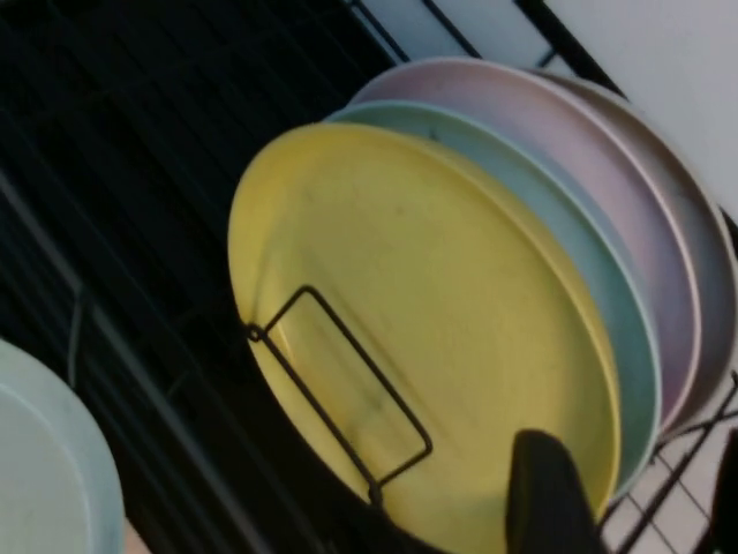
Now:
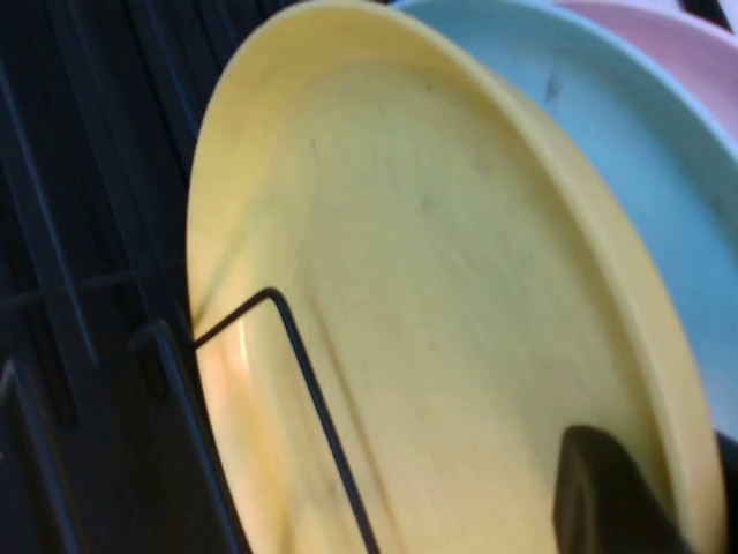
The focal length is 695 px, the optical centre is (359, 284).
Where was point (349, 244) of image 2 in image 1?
[351, 232]
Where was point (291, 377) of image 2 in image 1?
[334, 330]
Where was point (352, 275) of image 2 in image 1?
[358, 251]
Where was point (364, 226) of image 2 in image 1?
[358, 219]
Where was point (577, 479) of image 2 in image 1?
on the gripper
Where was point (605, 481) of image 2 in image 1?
on the gripper
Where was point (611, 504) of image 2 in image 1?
on the gripper
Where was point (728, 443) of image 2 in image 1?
on the gripper
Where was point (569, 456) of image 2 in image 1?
on the gripper
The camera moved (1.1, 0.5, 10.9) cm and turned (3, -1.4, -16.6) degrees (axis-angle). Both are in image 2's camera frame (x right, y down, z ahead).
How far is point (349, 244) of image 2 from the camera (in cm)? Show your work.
Match in image 1: (351, 232)
Lens distortion: small
Corrected for the turn = (351, 232) rotated by (-3, 1.4, 16.6) degrees = (378, 270)
Parallax in x = 378 − 349 = 29 px
Pixels from centre = 378 − 359 = 19 px
Depth = (focal length × move right − pixels from centre × move ahead) / parallax = (695 × 1.1 − 19 × 10.9) / 29 = (764.5 − 207.1) / 29 = 557.4 / 29 = 19.2 cm
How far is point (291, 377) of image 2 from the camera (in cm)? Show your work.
Match in image 1: (334, 330)
Lens distortion: small
Corrected for the turn = (334, 330) rotated by (-3, 1.4, 16.6) degrees = (333, 359)
Parallax in x = 333 − 291 = 42 px
Pixels from centre = 333 − 359 = -26 px
Depth = (focal length × move right − pixels from centre × move ahead) / parallax = (695 × 1.1 − (-26) × 10.9) / 42 = (764.5 − (-283.4)) / 42 = 1047.9 / 42 = 25.0 cm
